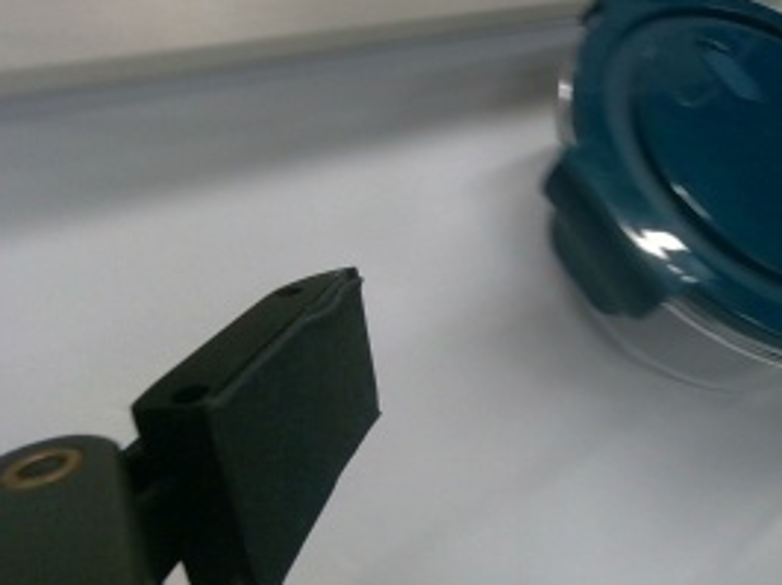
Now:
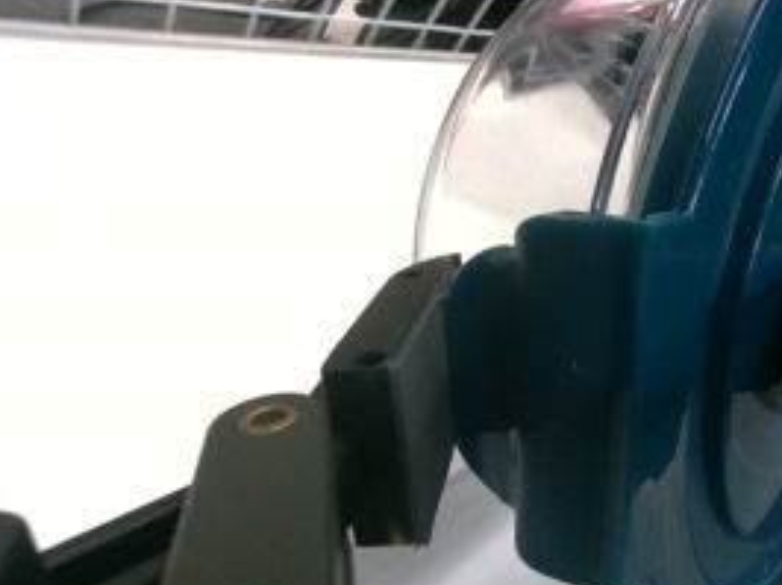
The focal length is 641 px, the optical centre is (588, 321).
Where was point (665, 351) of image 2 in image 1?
moved
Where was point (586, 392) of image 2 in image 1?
moved
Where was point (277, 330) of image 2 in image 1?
out of view
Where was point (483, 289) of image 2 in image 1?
moved
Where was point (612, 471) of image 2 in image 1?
moved
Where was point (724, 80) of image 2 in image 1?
moved
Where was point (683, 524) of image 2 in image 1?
moved
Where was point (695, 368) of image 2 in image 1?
moved
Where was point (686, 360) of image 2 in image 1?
moved
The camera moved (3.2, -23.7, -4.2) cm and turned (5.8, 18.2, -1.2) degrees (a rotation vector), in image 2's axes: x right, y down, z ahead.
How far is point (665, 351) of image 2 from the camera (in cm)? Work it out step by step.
Same point in image 1: it moved, so can't triangulate
Depth by eye ≈ 8.9 cm
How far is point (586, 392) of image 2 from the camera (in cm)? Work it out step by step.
Same point in image 1: it moved, so can't triangulate
Depth by eye ≈ 8.9 cm
